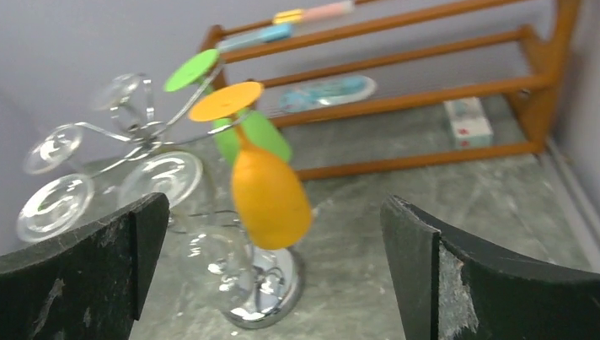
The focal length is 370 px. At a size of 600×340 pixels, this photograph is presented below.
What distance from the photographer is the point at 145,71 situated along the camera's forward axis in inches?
31.40

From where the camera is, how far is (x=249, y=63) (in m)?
0.762

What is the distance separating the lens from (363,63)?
2.162 ft

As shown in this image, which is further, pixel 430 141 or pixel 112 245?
pixel 430 141

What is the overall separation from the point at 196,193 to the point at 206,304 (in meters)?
0.363

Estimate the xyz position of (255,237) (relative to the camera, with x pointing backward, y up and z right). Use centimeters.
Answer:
(-39.3, -7.2, -4.8)

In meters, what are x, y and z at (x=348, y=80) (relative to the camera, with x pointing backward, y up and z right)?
(-0.612, 0.150, 0.081)

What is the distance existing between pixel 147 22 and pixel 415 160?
584mm

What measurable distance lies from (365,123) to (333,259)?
1.039 feet

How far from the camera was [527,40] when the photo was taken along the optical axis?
56.1cm

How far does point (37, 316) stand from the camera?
7.2 centimetres

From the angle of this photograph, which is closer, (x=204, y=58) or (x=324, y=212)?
(x=204, y=58)

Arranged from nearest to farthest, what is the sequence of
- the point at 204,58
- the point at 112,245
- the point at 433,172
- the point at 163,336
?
the point at 112,245 → the point at 204,58 → the point at 163,336 → the point at 433,172

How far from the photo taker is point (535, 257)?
0.497 m

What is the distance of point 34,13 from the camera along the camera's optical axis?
28.28 inches

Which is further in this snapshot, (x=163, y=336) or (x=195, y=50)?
(x=195, y=50)

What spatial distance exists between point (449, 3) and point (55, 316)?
50.2 centimetres

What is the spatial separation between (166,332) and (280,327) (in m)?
0.193

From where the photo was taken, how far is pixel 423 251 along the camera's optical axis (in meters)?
0.103

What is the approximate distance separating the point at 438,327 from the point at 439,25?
66.7 cm

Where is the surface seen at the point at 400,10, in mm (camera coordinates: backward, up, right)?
(-503, 221, 139)

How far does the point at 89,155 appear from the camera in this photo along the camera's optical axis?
1.018 meters

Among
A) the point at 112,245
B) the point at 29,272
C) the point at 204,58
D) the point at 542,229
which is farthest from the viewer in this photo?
the point at 542,229
